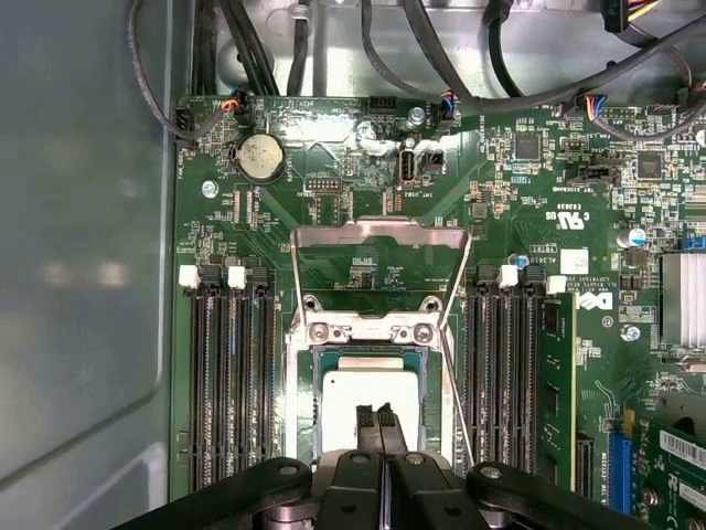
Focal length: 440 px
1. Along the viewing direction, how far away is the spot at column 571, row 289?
0.200 meters
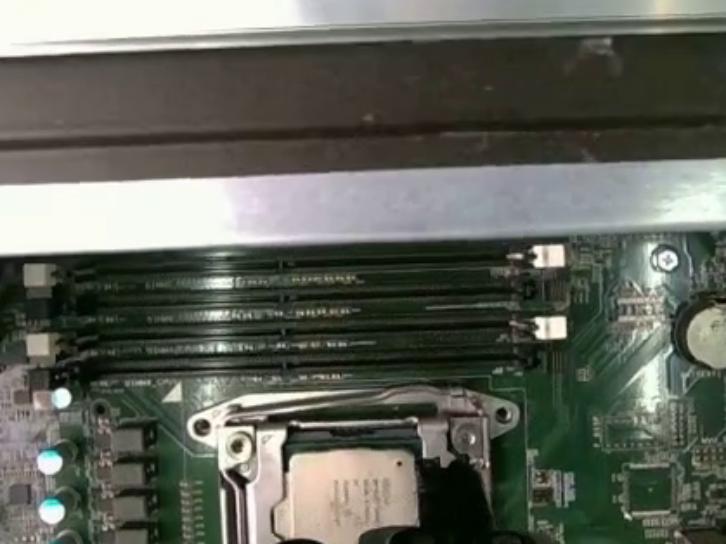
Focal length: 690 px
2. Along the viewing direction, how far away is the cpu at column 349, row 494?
0.210 meters
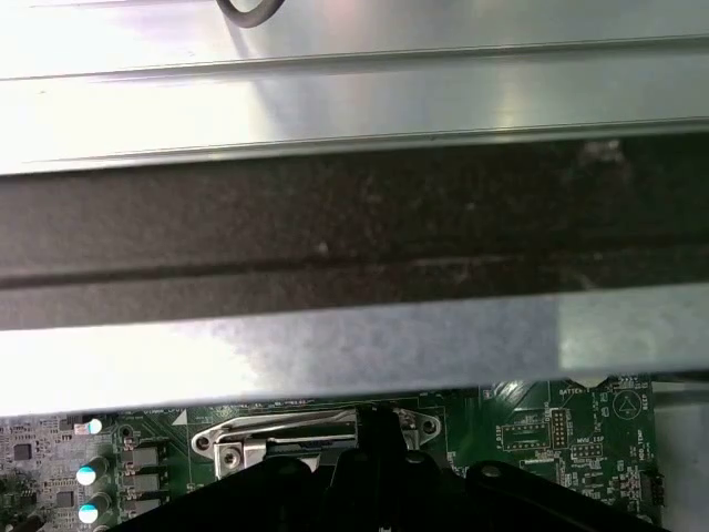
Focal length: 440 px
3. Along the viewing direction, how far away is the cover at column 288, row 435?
0.180 meters
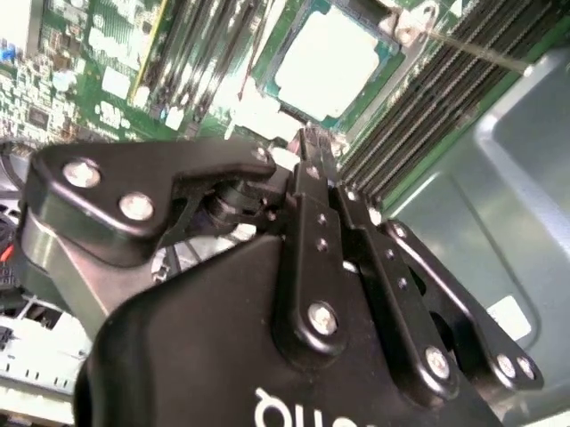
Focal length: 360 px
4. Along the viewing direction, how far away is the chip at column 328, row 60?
0.175 meters
